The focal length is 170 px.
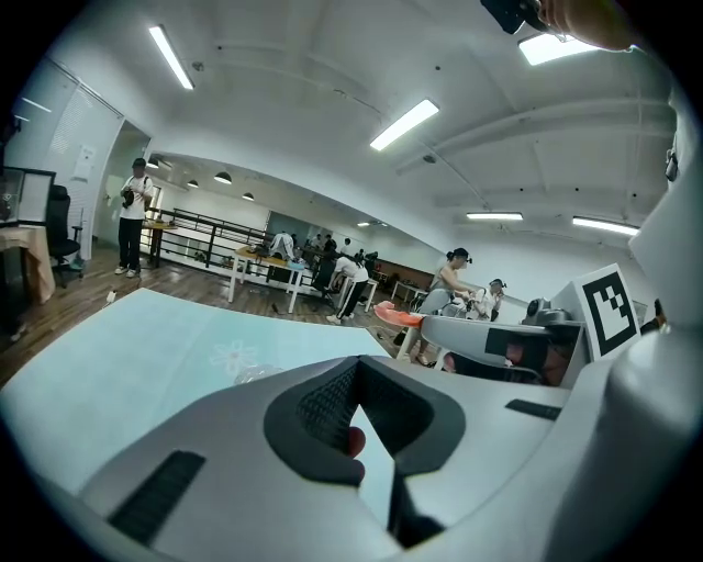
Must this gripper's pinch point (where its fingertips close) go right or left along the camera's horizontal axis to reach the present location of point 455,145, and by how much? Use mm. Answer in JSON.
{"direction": "right", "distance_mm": 1705}

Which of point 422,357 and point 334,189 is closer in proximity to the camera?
point 422,357

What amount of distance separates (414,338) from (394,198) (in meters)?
3.185

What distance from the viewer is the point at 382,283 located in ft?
19.640

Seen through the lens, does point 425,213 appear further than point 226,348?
Yes

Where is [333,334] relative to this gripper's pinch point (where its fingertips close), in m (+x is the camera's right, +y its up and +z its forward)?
(-0.105, -0.217, 0.677)

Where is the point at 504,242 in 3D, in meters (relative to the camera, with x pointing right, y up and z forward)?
(3.945, 0.970, 3.385)

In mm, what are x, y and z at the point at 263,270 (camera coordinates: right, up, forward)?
(-2143, 205, 3672)

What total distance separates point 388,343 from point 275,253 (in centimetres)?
217.8

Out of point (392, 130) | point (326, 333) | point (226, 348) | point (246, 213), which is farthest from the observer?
point (246, 213)

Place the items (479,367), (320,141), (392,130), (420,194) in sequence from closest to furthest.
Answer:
1. (479,367)
2. (392,130)
3. (320,141)
4. (420,194)

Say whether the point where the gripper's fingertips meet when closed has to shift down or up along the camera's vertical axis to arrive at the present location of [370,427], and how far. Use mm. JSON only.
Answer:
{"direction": "down", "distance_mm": 334}

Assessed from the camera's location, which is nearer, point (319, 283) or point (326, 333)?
point (326, 333)

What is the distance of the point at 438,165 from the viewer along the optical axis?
2.699 m

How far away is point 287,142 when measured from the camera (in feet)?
8.062

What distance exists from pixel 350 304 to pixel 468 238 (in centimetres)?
413.9

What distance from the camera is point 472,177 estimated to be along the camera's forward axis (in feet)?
8.551

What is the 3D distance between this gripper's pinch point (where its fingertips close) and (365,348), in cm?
69.1

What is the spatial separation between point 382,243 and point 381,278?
50.46 inches

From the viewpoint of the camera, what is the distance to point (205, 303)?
5.408 ft

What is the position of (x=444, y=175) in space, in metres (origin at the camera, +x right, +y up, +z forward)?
(1.933, 2.215, 2.926)

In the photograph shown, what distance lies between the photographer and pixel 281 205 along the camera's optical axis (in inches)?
201.62

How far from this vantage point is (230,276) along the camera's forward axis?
2699mm

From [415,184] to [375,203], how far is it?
4.482 feet

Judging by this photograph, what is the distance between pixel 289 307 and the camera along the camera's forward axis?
2.479 metres

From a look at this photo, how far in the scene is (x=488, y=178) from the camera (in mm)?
2392

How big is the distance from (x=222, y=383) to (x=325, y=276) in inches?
109.08
